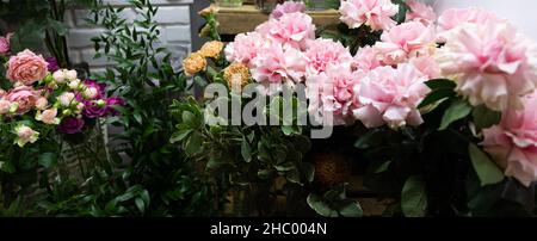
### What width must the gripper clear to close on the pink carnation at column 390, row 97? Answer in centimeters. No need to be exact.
~9 cm

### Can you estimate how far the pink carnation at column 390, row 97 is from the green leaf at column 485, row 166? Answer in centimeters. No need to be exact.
~14 cm

